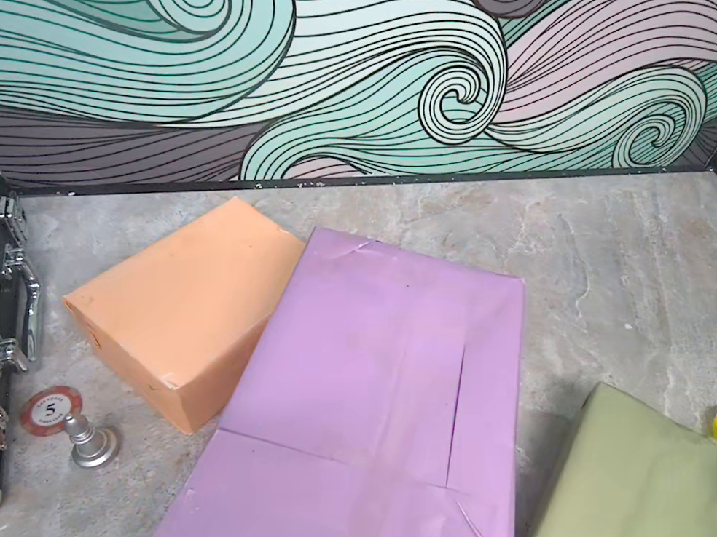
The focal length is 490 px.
- Estimate the camera's range to the spot at pixel (x=608, y=319). No need to be exact.
- About 51 cm.
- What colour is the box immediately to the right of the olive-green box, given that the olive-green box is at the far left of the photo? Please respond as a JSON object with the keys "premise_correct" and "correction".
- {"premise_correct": false, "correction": "The olive-green box is at the lower right of the photo, not at the far left, and no box is visible to its right."}
- Nearer to camera: the spot at pixel (x=300, y=505), or the purple box located at (x=366, y=405)?
- The spot at pixel (x=300, y=505).
- From this vantage point, how far off is the spot at pixel (x=587, y=372)? No need to be exact.
- About 46 cm.
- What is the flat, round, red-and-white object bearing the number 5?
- A poker chip
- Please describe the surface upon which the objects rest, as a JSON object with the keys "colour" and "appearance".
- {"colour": "grey", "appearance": "mottled and stone-like"}
